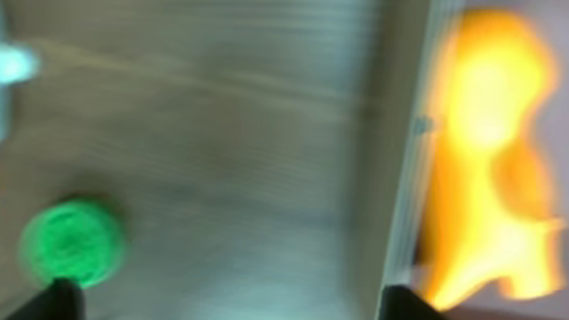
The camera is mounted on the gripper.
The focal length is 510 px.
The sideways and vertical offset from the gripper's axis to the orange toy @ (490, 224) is 11.8 centimeters right and 7.4 centimeters down.
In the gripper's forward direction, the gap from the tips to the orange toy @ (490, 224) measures 12.0 centimeters.
